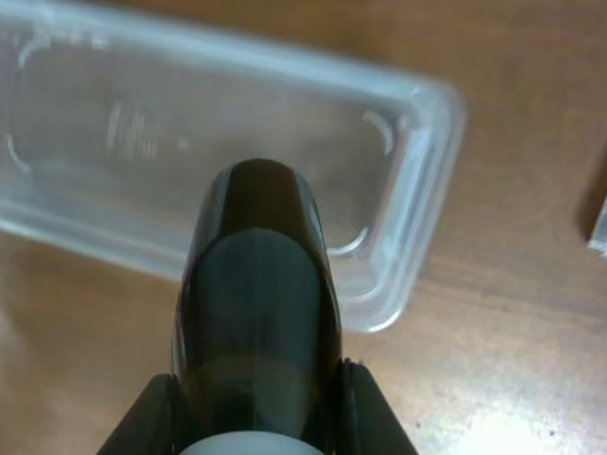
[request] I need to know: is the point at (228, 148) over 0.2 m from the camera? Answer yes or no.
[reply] yes
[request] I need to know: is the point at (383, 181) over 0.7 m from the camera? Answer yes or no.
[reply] no
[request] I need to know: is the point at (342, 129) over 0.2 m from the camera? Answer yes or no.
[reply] yes
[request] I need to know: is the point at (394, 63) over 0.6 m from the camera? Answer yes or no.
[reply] no
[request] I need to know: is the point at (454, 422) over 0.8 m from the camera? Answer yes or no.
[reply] no
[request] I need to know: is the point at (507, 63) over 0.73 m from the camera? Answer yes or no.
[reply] no
